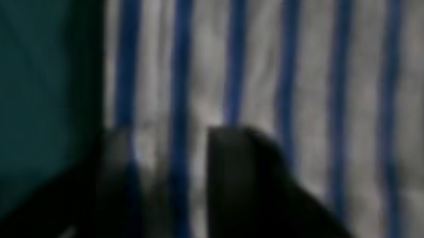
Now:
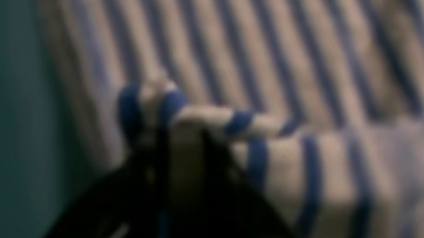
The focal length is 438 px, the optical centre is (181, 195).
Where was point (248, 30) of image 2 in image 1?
out of view
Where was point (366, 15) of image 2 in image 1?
out of view
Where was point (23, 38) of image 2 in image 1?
out of view
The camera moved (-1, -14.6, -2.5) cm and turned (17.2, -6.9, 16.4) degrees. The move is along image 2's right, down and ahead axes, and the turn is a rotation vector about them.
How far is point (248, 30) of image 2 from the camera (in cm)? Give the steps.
In image 1: out of view, so can't triangulate
Estimated depth ≈ 20.4 cm
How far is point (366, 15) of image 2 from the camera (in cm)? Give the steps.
In image 1: out of view, so can't triangulate
Estimated depth ≈ 20.9 cm
